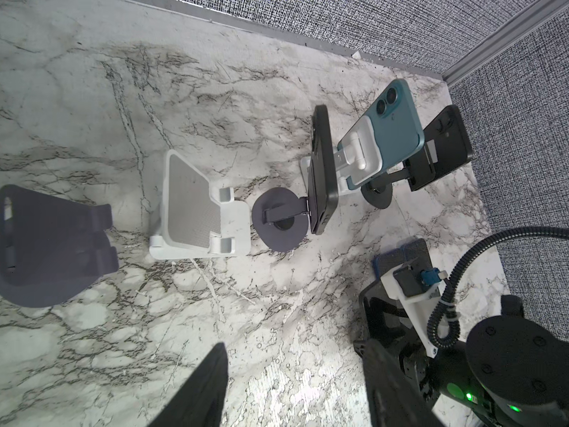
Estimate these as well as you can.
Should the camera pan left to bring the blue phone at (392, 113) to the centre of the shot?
No
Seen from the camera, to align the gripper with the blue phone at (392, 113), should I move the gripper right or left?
Right
